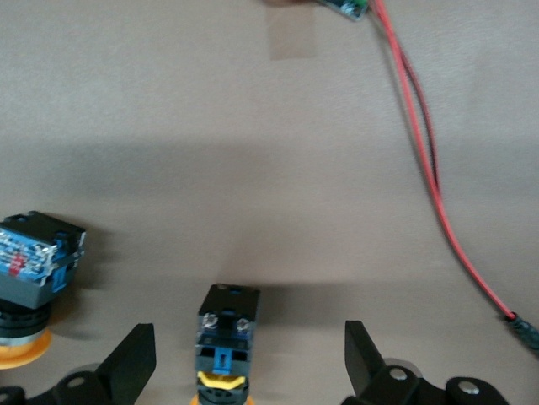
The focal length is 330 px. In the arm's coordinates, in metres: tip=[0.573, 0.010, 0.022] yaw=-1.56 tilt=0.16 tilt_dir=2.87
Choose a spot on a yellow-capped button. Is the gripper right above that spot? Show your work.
Yellow-capped button: pixel (226, 333)
Spot straight below the gripper: (251, 329)
Gap right in the image ≈ -0.013 m
Gap up in the image ≈ -0.002 m
Image right, in the arm's axes = (cos(yaw), sin(yaw)) = (cos(-1.56), sin(-1.56)) = (0.011, -1.000)
Image up, in the arm's axes = (-sin(yaw), cos(yaw)) = (1.000, 0.011)
Move = gap right · image right + gap up · image up = -0.013 · (0.011, -1.000) + (-0.002) · (1.000, 0.011) = (-0.002, 0.013) m
Target = tip + move = (0.573, 0.010) + (-0.002, 0.013) = (0.571, 0.023) m
Distance to move = √((-0.002)² + 0.013²) = 0.013 m
Lined up (within 0.02 m)? 0.013 < 0.02, so yes
